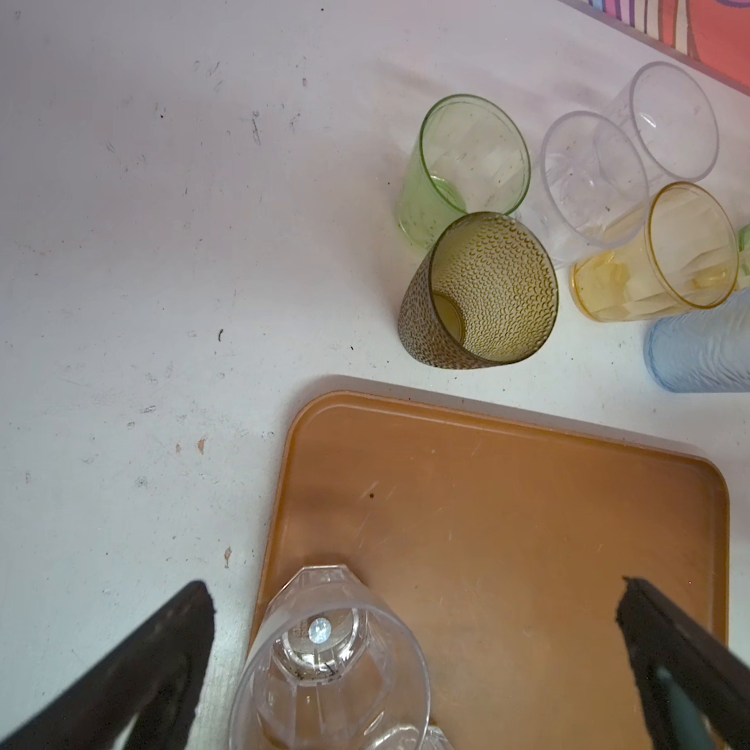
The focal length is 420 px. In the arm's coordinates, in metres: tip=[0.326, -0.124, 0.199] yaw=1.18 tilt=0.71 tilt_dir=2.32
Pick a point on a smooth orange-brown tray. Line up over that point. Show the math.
Smooth orange-brown tray: at (494, 522)
Where the gripper would land: (311, 506)
Error right in the picture ≈ 0.129 m
Error up in the picture ≈ -0.017 m
Picture right, in the arm's axes = (cos(yaw), sin(yaw)) = (cos(1.18), sin(1.18)) = (0.381, 0.925)
Picture up, in the arm's axes = (-sin(yaw), cos(yaw)) = (-0.925, 0.381)
Move = error right × picture right + error up × picture up = 0.129 × (0.381, 0.925) + (-0.017) × (-0.925, 0.381) = (0.065, 0.113) m
Goal = tip + move = (0.326, -0.124) + (0.065, 0.113) = (0.391, -0.011) m
Length of the move = √(0.065² + 0.113²) = 0.130 m
Lined up to begin with (within 0.02 m)? 0.130 ≥ 0.02, so no
